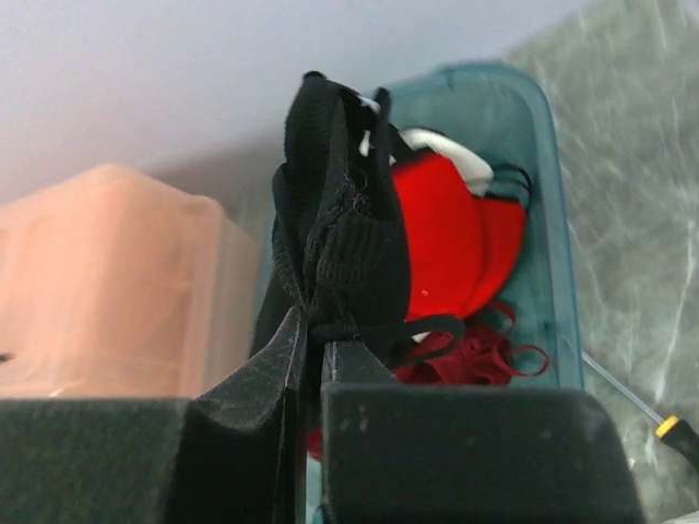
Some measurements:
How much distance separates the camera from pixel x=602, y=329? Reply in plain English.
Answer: Roughly 356 mm.
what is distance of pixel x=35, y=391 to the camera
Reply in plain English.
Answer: It's 315 mm away.
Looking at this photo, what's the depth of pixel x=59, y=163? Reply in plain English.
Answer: Roughly 494 mm.
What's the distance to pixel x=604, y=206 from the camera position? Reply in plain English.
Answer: Looks like 386 mm.
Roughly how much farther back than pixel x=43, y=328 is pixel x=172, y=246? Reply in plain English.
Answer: It's 66 mm deeper.
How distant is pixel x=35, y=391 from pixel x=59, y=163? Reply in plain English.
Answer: Estimated: 279 mm.
